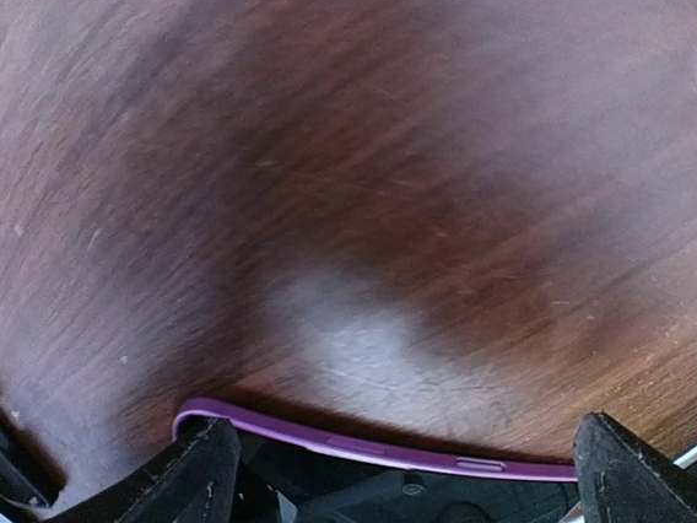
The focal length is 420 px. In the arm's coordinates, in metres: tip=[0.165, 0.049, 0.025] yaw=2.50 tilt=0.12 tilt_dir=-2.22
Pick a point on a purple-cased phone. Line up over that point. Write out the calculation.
Purple-cased phone: at (328, 443)
Spot straight below the gripper: (405, 395)
Error right in the image: about -0.024 m
Error up in the image: about -0.015 m
Image right, in the arm's axes = (cos(yaw), sin(yaw)) = (cos(2.50), sin(2.50)) = (-0.801, 0.598)
Image up, in the arm's axes = (-sin(yaw), cos(yaw)) = (-0.598, -0.801)
Move = error right * image right + error up * image up = -0.024 * (-0.801, 0.598) + (-0.015) * (-0.598, -0.801) = (0.028, -0.002) m
New position = tip + move = (0.165, 0.049) + (0.028, -0.002) = (0.193, 0.047) m
Distance to move = sqrt(0.028^2 + (-0.002)^2) = 0.028 m
Lined up before the move (within 0.02 m)? 0.028 >= 0.02, so no
